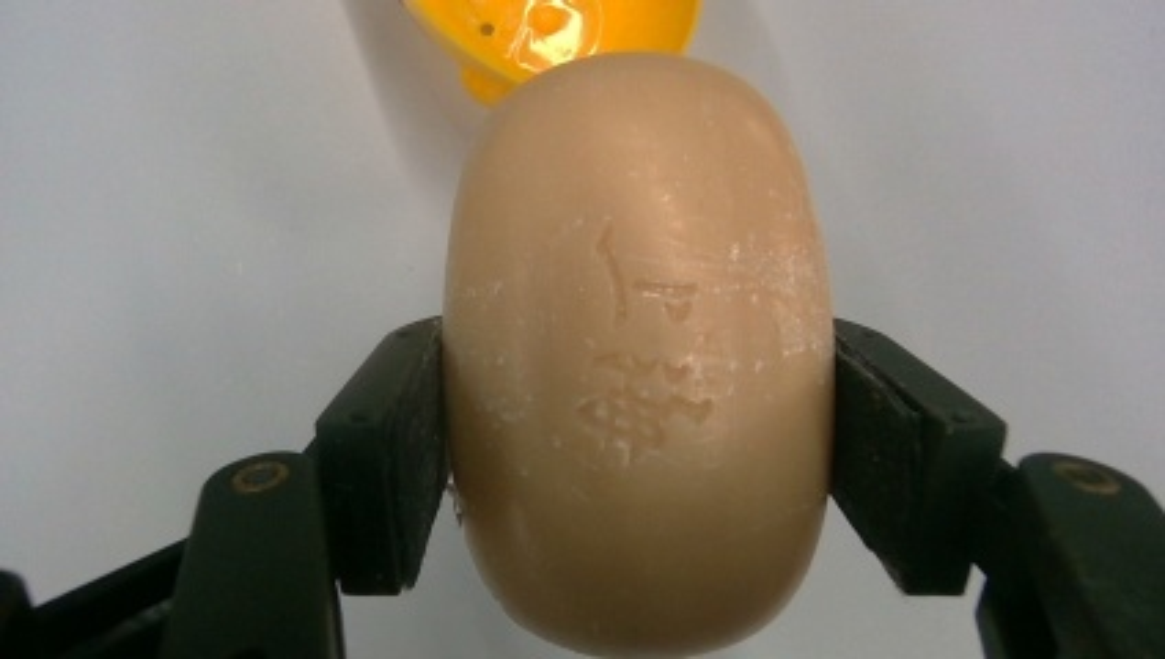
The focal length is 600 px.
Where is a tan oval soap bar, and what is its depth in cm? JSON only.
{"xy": [641, 314], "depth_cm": 7.5}
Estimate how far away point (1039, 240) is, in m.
0.187
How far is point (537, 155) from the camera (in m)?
0.080
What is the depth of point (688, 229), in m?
0.076
